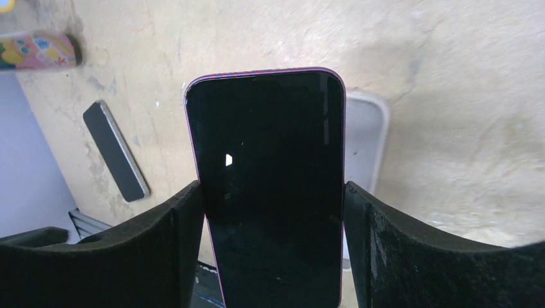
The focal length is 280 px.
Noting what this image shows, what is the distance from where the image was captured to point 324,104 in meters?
0.120

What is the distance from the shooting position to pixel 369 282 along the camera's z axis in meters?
0.104

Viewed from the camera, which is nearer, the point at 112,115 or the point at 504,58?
the point at 504,58

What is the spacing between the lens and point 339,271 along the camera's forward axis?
15.3cm

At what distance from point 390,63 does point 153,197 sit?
354mm

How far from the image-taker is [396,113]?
17.6 centimetres

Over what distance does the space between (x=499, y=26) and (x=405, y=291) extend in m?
0.139

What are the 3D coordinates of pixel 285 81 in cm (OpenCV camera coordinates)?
(0.3, -3.2, 11.6)

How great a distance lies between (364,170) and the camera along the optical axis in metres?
0.203

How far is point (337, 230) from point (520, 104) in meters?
0.114

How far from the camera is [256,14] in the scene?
20.2cm

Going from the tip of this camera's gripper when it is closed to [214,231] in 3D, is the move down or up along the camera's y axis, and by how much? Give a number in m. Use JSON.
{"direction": "down", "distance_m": 0.022}

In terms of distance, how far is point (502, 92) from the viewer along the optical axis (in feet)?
0.472

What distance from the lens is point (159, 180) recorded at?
36.8 centimetres

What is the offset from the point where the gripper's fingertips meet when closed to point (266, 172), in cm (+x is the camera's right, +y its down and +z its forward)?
(-0.4, -0.9, -1.9)

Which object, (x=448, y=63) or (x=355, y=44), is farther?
(x=355, y=44)

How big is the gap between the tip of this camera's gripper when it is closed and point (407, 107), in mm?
97

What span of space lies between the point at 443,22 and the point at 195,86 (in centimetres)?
13.3

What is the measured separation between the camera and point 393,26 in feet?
0.522

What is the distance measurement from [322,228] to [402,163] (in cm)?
8.3

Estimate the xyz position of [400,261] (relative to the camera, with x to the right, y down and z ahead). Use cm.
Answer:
(3.5, 2.9, 7.8)

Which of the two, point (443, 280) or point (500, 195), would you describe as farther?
point (500, 195)

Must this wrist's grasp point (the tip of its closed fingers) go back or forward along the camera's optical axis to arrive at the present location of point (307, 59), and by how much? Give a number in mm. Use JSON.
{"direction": "forward", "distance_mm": 45}

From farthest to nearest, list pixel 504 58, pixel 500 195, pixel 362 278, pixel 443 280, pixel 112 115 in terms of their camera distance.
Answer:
pixel 112 115 → pixel 500 195 → pixel 504 58 → pixel 362 278 → pixel 443 280

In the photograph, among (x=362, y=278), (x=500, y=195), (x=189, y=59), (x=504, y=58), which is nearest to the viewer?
(x=362, y=278)

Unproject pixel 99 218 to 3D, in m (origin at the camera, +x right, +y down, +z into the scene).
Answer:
(-0.360, 0.121, 0.559)

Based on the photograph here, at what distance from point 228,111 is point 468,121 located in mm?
135
